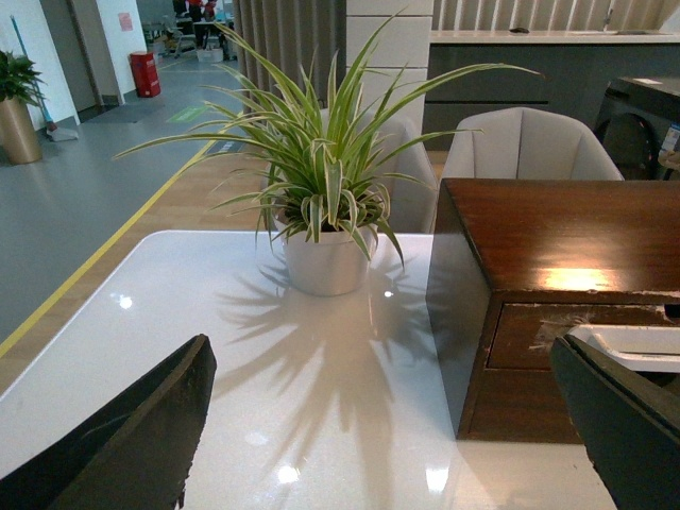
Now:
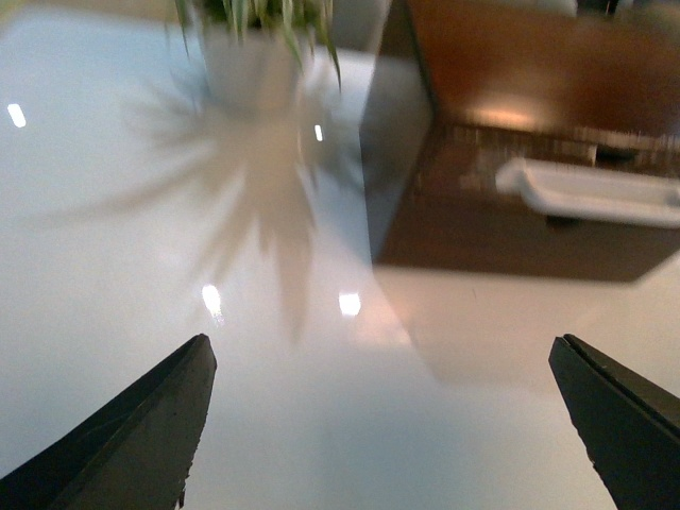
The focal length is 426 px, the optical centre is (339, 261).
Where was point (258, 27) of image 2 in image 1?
[330, 231]
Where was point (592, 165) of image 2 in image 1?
[664, 324]
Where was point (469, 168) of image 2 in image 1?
[535, 335]
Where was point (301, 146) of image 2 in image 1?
[373, 320]
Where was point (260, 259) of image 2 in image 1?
[342, 436]
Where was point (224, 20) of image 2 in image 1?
[304, 229]
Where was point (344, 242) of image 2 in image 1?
[423, 413]
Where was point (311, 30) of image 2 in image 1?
[374, 227]
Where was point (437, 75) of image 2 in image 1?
[489, 256]
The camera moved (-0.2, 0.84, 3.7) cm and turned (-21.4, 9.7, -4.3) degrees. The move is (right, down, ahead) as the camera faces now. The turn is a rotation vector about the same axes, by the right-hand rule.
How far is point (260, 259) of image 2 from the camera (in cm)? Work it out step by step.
Match in image 1: (342, 436)
Lens distortion: small
With the camera's turn undone = (342, 436) rotated by (21.4, -9.7, 4.3) degrees = (264, 266)
Shift in y = 266 - 259 = 7 px, too small to triangulate
Depth ≈ 45.7 cm
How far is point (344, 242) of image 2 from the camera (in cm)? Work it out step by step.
Match in image 1: (423, 413)
Lens distortion: small
With the camera's turn undone = (423, 413) rotated by (21.4, -9.7, 4.3) degrees = (341, 249)
Shift in y = 249 - 242 = 7 px, too small to triangulate
Depth ≈ 49.1 cm
